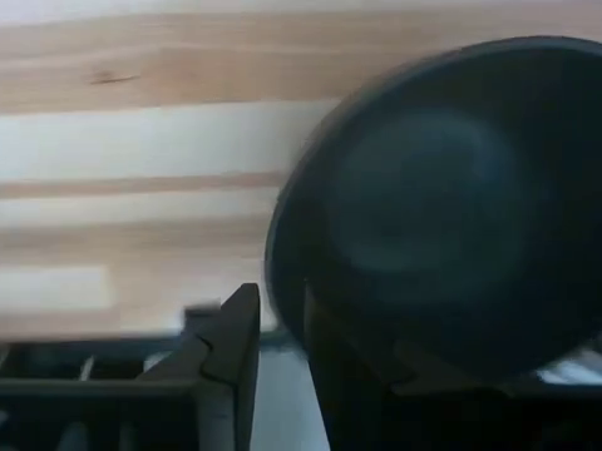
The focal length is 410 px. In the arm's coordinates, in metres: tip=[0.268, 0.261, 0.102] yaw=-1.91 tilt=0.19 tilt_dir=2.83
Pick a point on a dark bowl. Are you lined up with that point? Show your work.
Dark bowl: pixel (455, 214)
Going straight down, the gripper lands at: (262, 146)
Gap right in the picture ≈ 0.100 m
Gap up in the picture ≈ -0.031 m
Picture right, in the arm's axes = (cos(yaw), sin(yaw)) = (cos(-1.91), sin(-1.91)) = (-0.333, -0.943)
Picture up, in the arm's axes = (-sin(yaw), cos(yaw)) = (0.943, -0.333)
Move = gap right * picture right + gap up * picture up = 0.100 * (-0.333, -0.943) + (-0.031) * (0.943, -0.333) = (-0.063, -0.084) m
Target = tip + move = (0.268, 0.261) + (-0.063, -0.084) = (0.205, 0.177) m
Length of the move = sqrt((-0.063)^2 + (-0.084)^2) = 0.105 m
Lined up (within 0.02 m)? 0.105 >= 0.02, so no
